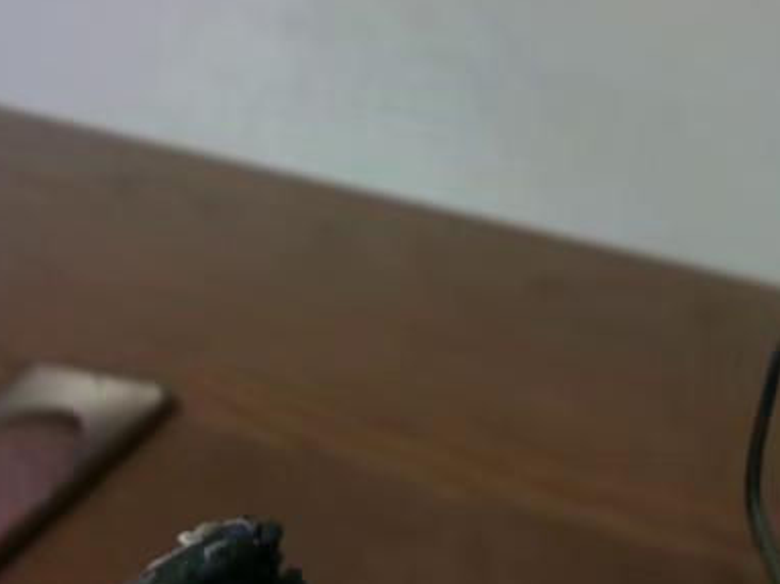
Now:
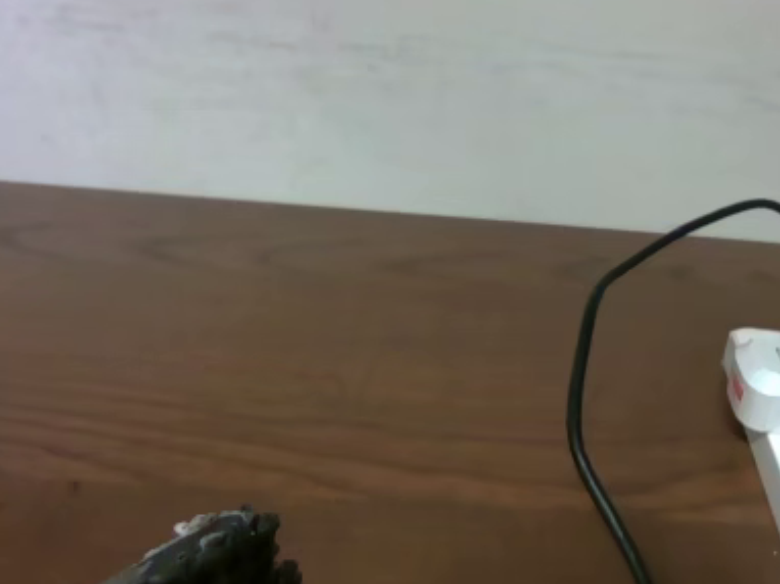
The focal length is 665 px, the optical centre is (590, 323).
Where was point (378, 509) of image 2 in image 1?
[510, 520]
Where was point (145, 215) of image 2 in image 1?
[323, 203]
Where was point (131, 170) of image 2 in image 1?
[316, 160]
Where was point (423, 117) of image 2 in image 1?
[587, 146]
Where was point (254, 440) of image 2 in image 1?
[402, 430]
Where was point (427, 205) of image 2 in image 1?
[574, 229]
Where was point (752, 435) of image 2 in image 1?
out of view
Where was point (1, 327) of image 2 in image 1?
[198, 287]
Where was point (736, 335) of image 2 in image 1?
out of view
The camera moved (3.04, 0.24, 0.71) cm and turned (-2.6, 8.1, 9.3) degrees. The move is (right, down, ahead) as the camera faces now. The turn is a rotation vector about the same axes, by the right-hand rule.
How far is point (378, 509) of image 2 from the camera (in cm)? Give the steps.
In image 1: (510, 520)
Lens distortion: small
Corrected for the turn = (510, 520) rotated by (2.6, -8.1, -9.3) degrees = (446, 510)
Disparity in x = 446 - 378 = 68 px
Pixels from centre = 446 - 590 = -144 px
Depth = (focal length * move right - pixels from centre * move ahead) / disparity = (665 * 3.04 - (-144) * 0.71) / 68 = (2021.6 - (-102.24)) / 68 = 2123.84 / 68 = 31.2 cm
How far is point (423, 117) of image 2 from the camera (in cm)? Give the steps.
In image 1: (587, 146)
Lens distortion: small
Corrected for the turn = (587, 146) rotated by (2.6, -8.1, -9.3) degrees = (460, 121)
Disparity in x = 460 - 423 = 37 px
Pixels from centre = 460 - 590 = -130 px
Depth = (focal length * move right - pixels from centre * move ahead) / disparity = (665 * 3.04 - (-130) * 0.71) / 37 = (2021.6 - (-92.3)) / 37 = 2113.9 / 37 = 57.1 cm
